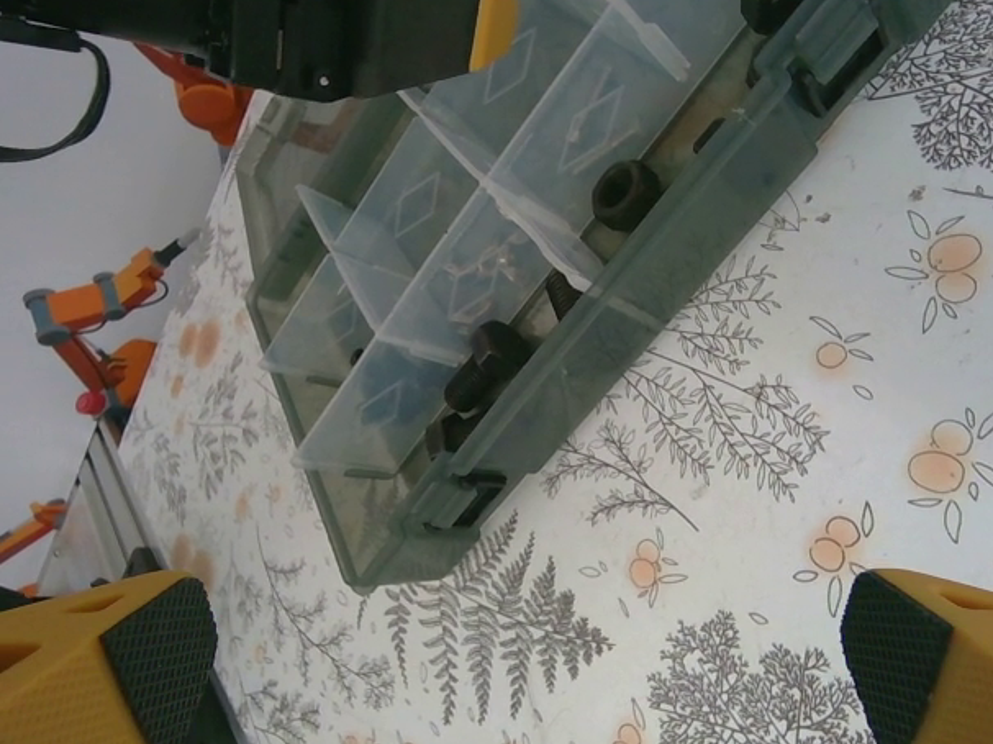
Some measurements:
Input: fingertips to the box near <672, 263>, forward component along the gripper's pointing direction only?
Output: Roughly 12.9 centimetres ahead of the tips.
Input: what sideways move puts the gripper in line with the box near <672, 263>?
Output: 4.6 centimetres right, roughly.
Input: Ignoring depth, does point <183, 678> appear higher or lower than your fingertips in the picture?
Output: In the picture, point <183, 678> appears lower than the fingertips.
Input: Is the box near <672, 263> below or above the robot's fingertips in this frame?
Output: The box near <672, 263> appears above the robot's fingertips in the frame.
